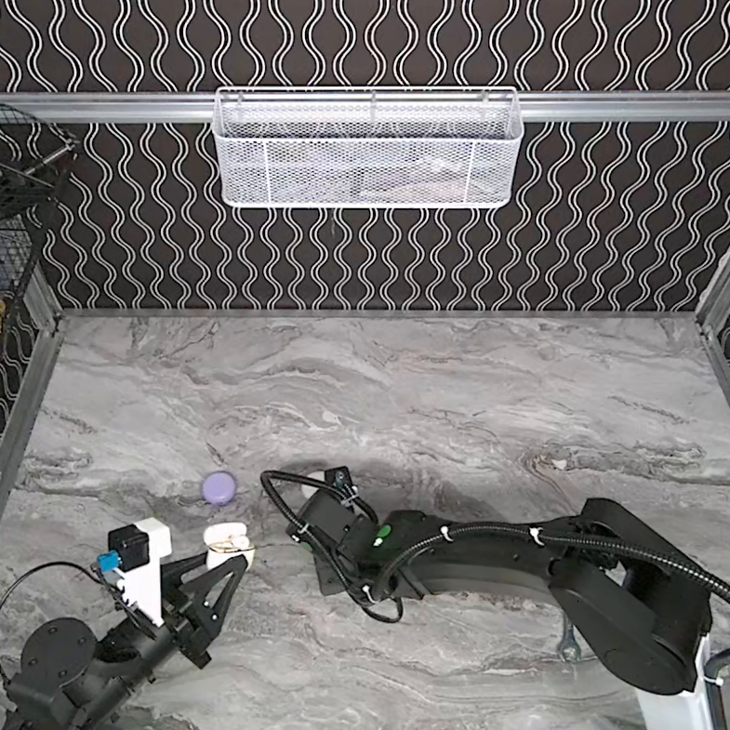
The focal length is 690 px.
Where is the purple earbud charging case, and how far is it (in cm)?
(219, 488), 100.4 cm
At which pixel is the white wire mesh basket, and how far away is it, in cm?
(323, 148), 103.8 cm
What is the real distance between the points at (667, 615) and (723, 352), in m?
0.876
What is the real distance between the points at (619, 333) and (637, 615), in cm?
79.3
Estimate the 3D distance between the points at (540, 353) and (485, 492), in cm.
29.4
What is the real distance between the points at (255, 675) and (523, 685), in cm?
32.7
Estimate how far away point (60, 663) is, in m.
0.547
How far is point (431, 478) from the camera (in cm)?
102.2
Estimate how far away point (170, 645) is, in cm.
64.5
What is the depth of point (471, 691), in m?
0.841
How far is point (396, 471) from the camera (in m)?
1.035
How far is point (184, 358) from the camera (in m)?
1.170
